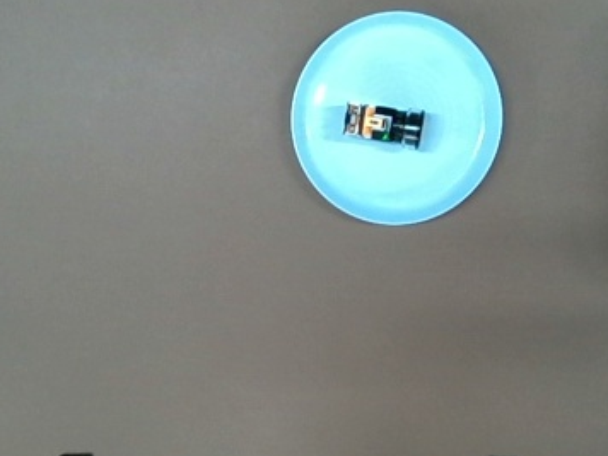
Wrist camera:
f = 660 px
What's the camera's distance to the blue plate located at 402,60? I need it in cm.
58.3cm

How wide should I open the fingers to get around the blue plate located at 402,60? I need it in cm.
18.5cm

